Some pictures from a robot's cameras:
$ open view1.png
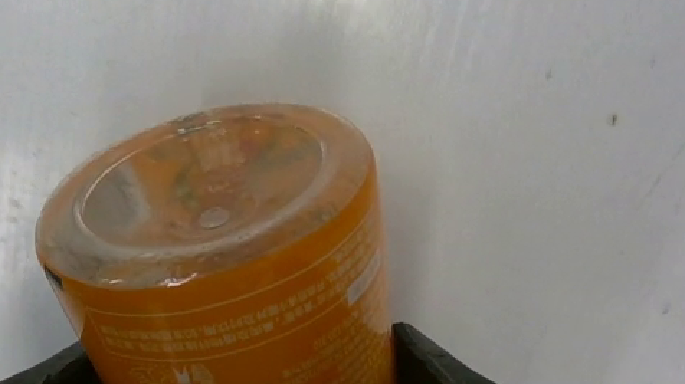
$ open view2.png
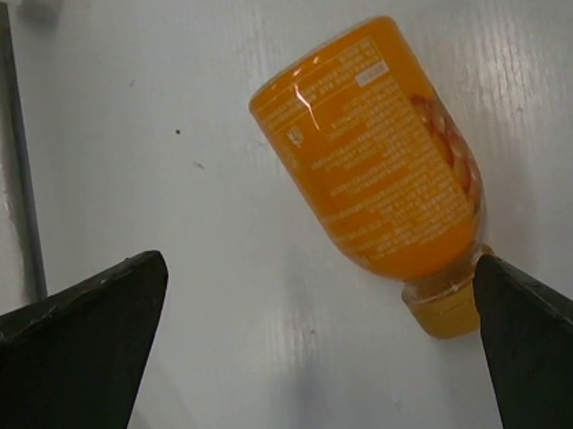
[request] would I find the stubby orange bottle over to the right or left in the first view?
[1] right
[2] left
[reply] 2
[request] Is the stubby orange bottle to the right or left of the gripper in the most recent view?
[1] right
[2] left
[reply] 1
